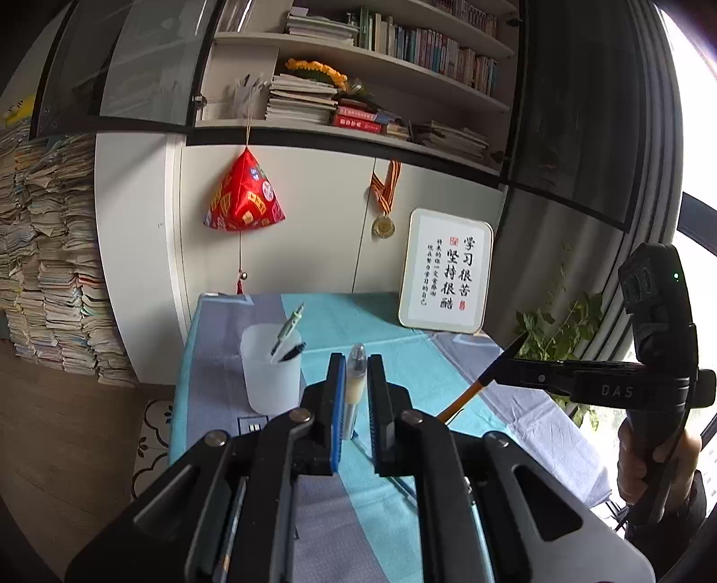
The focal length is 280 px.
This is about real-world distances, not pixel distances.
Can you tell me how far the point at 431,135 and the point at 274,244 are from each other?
643 mm

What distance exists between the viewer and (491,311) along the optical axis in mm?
1050

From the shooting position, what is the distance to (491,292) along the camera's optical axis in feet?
3.45

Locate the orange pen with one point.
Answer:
(471, 393)

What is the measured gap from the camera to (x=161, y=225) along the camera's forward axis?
0.53 m

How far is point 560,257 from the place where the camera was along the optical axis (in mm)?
725

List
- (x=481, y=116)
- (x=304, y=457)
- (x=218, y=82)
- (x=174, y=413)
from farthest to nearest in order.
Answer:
1. (x=481, y=116)
2. (x=218, y=82)
3. (x=174, y=413)
4. (x=304, y=457)

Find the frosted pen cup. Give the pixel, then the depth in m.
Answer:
(271, 375), 0.270 m

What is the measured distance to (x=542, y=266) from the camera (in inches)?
31.61

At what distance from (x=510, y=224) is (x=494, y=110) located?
46.0 cm

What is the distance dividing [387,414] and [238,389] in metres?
0.31

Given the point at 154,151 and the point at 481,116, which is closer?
the point at 154,151

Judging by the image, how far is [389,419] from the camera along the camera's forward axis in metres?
0.08

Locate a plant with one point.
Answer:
(560, 332)

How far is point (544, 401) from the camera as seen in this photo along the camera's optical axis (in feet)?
1.25

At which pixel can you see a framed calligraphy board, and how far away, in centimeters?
(446, 271), 53.6 centimeters

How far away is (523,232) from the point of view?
2.895ft

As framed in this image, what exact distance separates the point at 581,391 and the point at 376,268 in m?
0.76

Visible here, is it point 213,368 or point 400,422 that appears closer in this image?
point 400,422

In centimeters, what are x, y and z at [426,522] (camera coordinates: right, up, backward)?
(1.4, -5.0, -4.3)

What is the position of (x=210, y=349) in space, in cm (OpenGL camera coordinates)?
(-23.2, -8.8, -37.7)
